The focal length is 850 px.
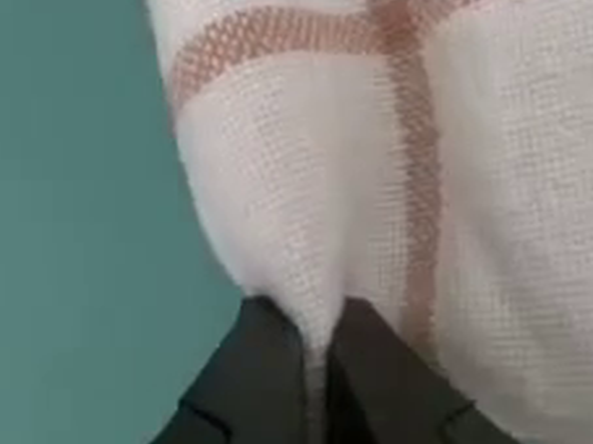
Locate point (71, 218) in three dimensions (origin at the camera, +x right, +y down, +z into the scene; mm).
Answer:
(-53, -1, 193)

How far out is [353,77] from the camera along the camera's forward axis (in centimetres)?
11.4

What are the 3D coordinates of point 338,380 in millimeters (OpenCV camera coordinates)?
(4, 15, 84)

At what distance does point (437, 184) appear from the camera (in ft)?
0.38

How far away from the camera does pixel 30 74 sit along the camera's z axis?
0.20m

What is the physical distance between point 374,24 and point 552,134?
28mm

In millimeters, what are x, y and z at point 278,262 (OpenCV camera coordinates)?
(-2, 5, 102)

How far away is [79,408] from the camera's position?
0.636 feet

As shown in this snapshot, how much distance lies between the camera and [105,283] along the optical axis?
0.623 ft

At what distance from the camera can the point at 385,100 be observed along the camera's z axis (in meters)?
0.12

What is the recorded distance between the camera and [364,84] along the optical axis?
4.51 inches

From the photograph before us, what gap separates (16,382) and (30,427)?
1.1cm

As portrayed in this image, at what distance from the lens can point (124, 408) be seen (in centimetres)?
18.8

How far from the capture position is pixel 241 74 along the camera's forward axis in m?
0.11
